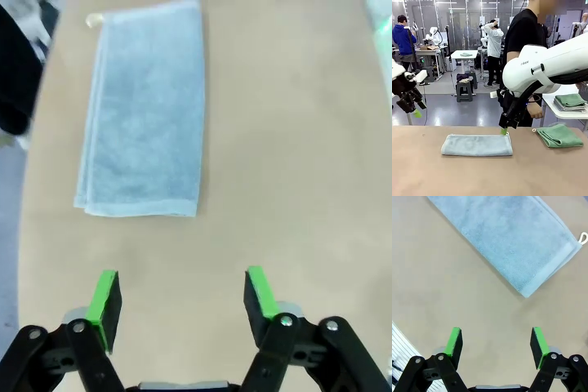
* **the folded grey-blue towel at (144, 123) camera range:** 414 mm
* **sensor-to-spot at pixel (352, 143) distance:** 408 mm
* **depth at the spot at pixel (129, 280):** 385 mm
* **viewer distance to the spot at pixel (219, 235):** 392 mm
